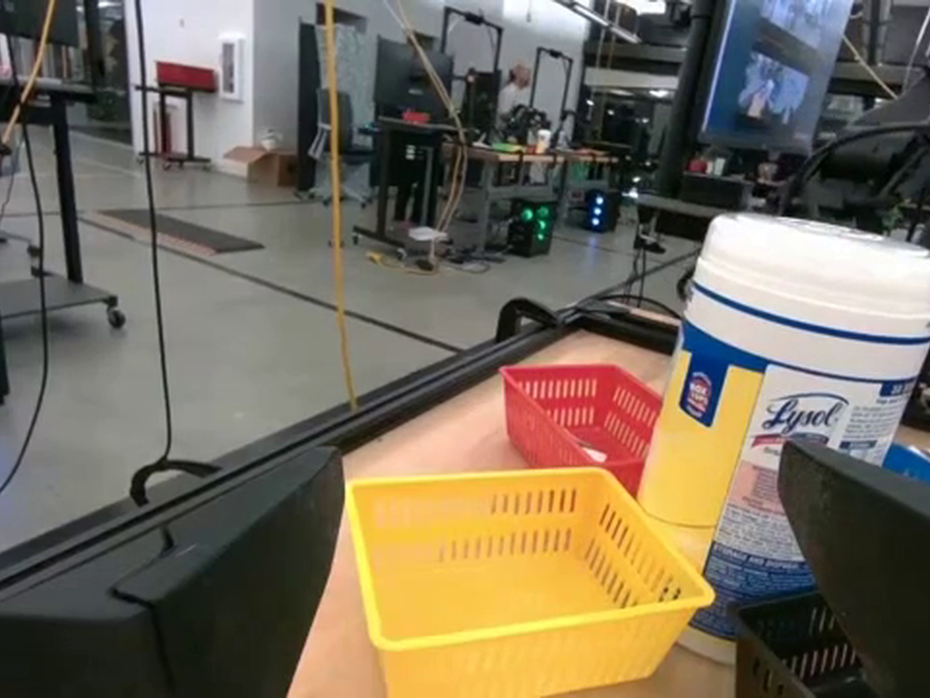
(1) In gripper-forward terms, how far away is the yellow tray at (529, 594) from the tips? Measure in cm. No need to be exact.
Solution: 18
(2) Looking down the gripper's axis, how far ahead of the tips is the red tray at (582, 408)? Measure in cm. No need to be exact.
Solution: 40
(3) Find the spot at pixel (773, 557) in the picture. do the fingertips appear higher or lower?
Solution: higher
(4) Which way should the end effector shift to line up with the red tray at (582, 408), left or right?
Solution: right
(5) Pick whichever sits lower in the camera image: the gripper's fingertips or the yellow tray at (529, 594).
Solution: the yellow tray at (529, 594)
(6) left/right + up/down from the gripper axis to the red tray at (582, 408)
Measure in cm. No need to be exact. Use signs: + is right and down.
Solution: 6, 17
